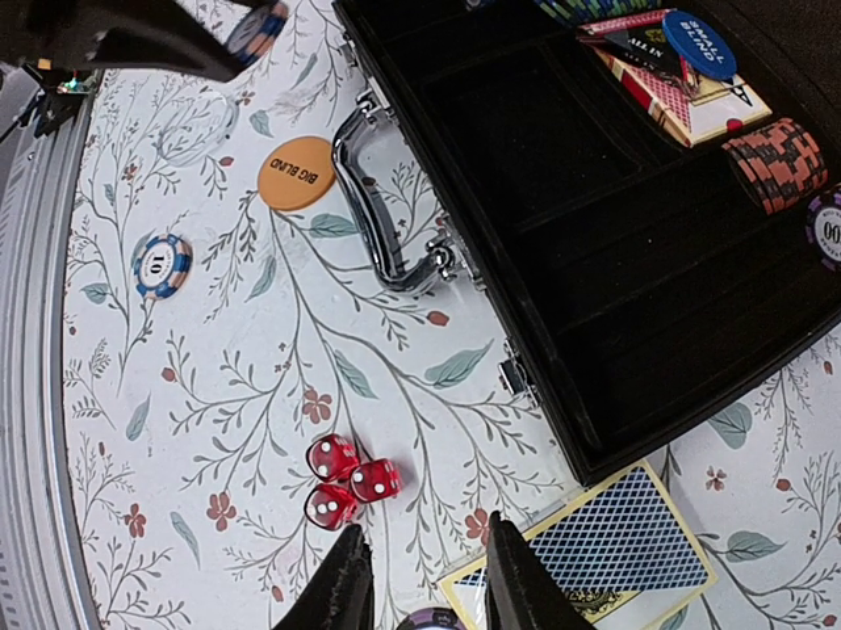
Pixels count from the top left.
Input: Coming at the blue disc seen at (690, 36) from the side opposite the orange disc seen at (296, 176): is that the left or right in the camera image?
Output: right
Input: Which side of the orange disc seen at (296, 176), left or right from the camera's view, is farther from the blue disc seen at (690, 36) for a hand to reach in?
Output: left
